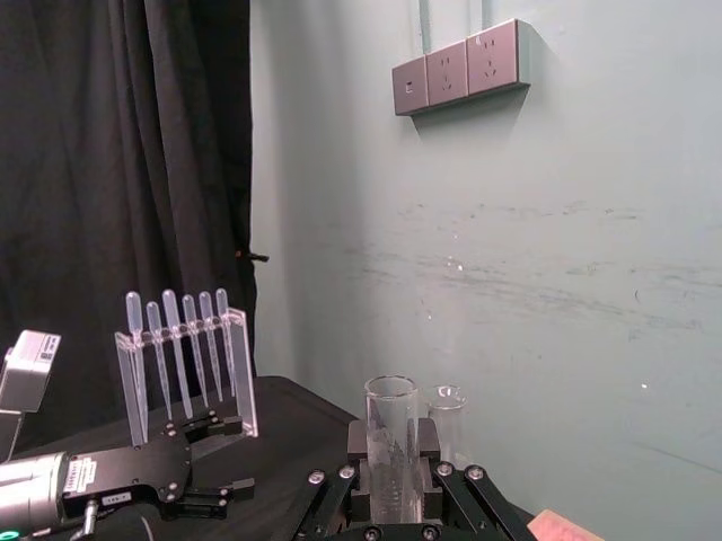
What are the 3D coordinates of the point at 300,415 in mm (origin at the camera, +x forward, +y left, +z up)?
(711, 100, -226)

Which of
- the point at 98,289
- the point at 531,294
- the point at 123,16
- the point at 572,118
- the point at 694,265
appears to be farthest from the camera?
the point at 98,289

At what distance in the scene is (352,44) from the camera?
0.957 m

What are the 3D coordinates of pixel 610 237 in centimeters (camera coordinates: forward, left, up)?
(61.1, -34.4, 5.2)

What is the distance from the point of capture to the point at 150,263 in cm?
98.1

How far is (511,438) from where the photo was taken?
0.805 m

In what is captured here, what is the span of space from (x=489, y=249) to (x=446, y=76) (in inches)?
11.81

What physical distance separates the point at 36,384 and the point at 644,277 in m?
0.665

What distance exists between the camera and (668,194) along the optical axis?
1.801ft

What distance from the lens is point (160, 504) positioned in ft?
1.198

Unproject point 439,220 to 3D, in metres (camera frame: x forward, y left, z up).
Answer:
(0.851, -0.146, 0.104)

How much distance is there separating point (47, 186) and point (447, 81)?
91.7 centimetres

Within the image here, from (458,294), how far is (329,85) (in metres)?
0.585

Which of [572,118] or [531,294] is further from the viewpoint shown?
[531,294]

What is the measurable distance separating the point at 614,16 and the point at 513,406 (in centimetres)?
61.2

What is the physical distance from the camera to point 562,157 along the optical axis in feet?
2.116

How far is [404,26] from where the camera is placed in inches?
32.81

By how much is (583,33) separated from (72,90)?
1047 mm

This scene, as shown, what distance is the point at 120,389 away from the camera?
1.133 meters

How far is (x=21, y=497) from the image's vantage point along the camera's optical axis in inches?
13.23

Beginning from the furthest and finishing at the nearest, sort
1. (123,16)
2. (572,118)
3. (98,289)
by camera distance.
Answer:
1. (98,289)
2. (123,16)
3. (572,118)

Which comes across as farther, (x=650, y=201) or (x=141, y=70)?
(x=141, y=70)

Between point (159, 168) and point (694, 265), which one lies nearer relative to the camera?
point (694, 265)
